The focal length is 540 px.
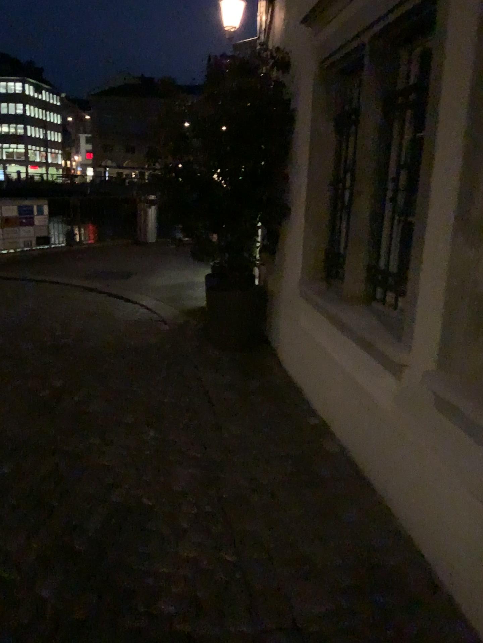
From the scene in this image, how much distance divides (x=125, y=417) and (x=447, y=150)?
90.3 inches

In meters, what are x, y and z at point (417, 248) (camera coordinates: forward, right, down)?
(2.38, 0.79, -0.29)

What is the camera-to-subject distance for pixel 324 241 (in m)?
3.71

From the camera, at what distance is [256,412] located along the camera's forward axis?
3416mm

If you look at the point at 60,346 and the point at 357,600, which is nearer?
the point at 357,600

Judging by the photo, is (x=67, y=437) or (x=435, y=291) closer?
(x=435, y=291)

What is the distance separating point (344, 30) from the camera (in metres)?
3.01

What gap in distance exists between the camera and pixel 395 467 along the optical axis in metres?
2.26

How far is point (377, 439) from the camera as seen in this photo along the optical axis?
8.08 ft

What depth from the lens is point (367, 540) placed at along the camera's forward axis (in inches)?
83.0

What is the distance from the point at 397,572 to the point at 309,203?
2673 millimetres

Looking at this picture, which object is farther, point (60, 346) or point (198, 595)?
point (60, 346)

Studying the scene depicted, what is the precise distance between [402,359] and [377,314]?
0.55 metres

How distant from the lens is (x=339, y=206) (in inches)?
137

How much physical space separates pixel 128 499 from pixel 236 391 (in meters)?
1.51

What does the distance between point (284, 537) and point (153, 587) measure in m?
0.57

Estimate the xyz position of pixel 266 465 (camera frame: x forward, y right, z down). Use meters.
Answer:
(2.73, 0.13, 0.77)

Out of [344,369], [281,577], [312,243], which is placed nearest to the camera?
[281,577]

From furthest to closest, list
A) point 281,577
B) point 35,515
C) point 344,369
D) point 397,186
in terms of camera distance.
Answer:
point 344,369
point 397,186
point 35,515
point 281,577

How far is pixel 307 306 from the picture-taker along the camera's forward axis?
12.0 feet

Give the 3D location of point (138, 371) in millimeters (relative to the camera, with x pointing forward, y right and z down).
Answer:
(4086, -779, 438)

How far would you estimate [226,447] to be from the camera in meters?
2.92

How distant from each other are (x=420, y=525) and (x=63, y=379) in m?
2.69
